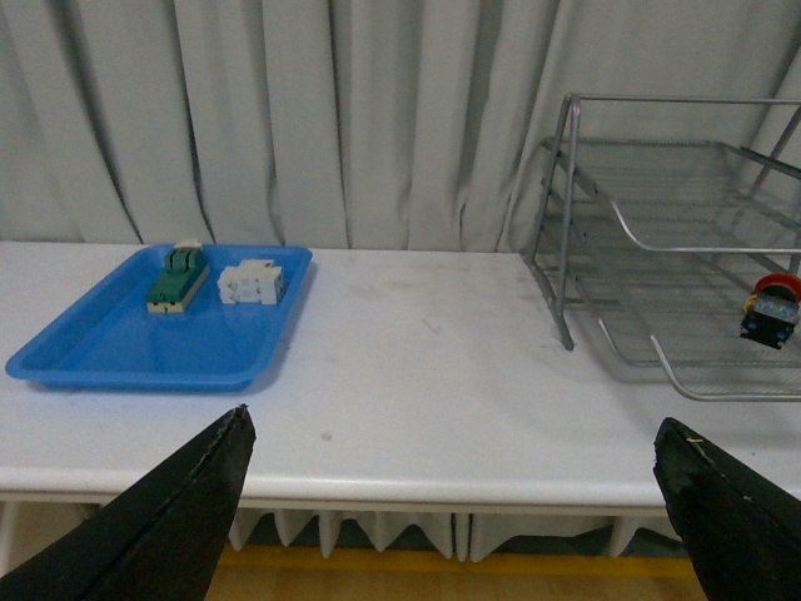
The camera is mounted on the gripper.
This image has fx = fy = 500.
How wide should I open the fingers to get around the green-and-cream block?
=> 0.055 metres
Would you say the button or the green-and-cream block is farther from the camera?
=> The green-and-cream block
Range to the rack?
=> 0.460 metres
